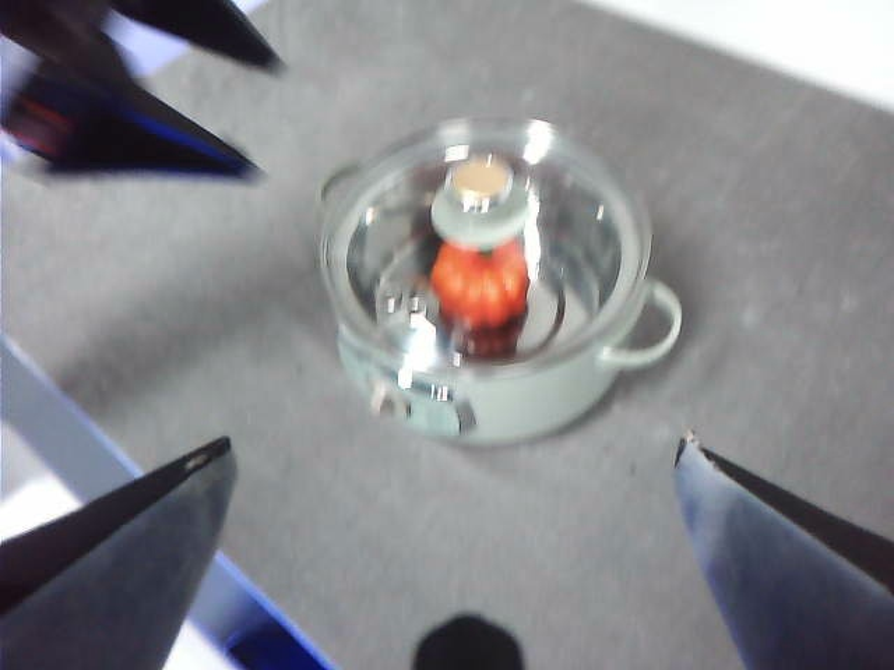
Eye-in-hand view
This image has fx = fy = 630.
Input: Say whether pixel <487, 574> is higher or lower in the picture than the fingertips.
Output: lower
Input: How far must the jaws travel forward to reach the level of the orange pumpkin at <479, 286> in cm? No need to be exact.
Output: 35 cm
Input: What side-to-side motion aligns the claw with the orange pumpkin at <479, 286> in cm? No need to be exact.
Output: 2 cm to the right
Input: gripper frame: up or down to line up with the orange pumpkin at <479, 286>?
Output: down
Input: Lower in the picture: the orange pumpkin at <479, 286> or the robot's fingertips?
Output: the robot's fingertips
